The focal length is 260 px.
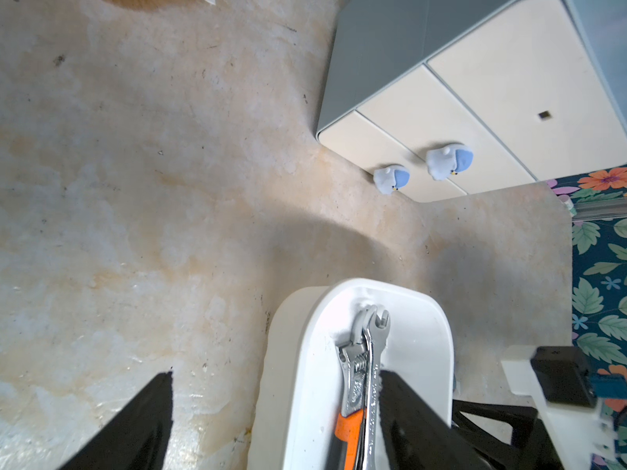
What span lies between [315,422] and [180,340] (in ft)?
0.445

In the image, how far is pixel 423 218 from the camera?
349 millimetres

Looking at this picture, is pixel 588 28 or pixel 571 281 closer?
pixel 588 28

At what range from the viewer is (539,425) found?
23.8cm

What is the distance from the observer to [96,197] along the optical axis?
0.146 meters

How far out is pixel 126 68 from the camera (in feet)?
0.524

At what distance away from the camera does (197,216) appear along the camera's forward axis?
18.1cm

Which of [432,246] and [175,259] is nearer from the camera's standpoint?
[175,259]

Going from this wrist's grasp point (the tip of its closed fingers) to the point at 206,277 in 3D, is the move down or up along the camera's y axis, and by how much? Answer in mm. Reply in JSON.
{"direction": "up", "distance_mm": 22}

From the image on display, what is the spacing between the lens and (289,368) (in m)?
0.157

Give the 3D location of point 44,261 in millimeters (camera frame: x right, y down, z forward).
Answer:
(-150, 14, 129)

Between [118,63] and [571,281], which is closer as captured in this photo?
[118,63]

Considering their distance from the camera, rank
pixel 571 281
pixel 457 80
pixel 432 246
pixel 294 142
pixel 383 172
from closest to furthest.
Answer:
1. pixel 457 80
2. pixel 294 142
3. pixel 383 172
4. pixel 432 246
5. pixel 571 281

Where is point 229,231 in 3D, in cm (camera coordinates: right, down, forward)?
(-6.6, -0.2, 19.5)

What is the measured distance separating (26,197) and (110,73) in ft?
0.286

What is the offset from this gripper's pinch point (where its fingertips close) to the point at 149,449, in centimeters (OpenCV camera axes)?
(-3.4, 0.6, -2.6)

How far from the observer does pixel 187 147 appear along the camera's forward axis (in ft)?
0.591

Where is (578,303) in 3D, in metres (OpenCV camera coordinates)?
(0.626, 0.153, 0.712)

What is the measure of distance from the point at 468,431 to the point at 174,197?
0.329 meters

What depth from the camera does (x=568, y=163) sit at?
0.741 ft

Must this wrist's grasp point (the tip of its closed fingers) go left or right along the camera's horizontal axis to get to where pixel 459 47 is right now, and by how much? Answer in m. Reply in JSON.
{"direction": "right", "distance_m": 0.088}

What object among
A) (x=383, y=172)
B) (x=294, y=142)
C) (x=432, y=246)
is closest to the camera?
(x=294, y=142)

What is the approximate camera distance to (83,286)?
13.9cm

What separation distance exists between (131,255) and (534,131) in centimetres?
28.0

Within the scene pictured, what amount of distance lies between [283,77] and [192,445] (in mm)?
279

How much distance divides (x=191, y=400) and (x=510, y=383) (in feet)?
0.762

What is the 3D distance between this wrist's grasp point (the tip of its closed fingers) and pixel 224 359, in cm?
11.2
